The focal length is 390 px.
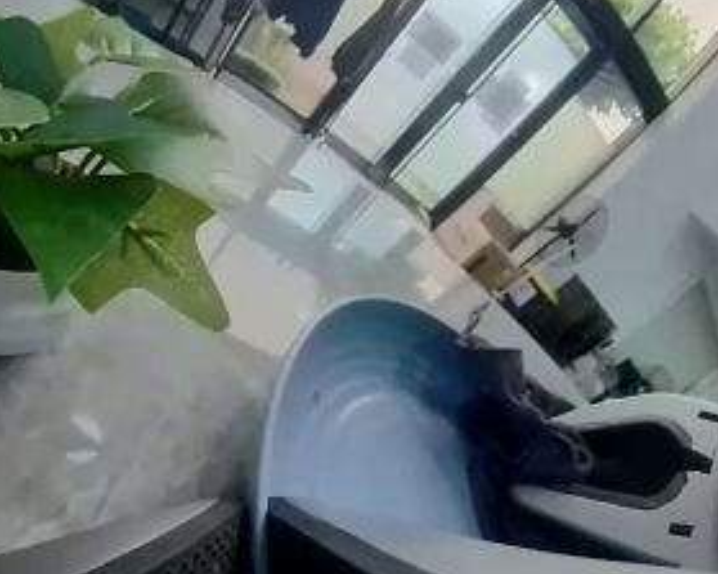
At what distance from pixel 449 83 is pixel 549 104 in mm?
1022

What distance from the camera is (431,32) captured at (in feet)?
10.09

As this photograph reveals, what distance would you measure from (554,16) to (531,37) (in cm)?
29.1

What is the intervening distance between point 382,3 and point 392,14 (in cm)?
11.0

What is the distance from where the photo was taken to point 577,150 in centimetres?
388.3

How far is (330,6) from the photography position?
8.102 ft

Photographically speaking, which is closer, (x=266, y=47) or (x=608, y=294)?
(x=266, y=47)

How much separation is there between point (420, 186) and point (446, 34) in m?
1.43

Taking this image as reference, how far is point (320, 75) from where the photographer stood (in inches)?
124.58

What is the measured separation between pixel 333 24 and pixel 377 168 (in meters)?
1.48

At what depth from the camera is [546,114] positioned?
11.900ft

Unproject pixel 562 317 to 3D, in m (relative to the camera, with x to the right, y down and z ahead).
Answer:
(2.012, 0.283, 3.842)

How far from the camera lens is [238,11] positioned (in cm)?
218.8

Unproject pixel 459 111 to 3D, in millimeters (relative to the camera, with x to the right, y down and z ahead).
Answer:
(969, -1596, 3550)

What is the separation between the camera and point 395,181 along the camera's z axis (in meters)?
3.92

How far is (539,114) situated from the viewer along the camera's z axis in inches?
142.43

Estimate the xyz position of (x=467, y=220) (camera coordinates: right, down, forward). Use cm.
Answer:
(103.5, -63.2, 379.7)

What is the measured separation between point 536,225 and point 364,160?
2077 millimetres

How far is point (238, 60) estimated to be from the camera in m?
2.96
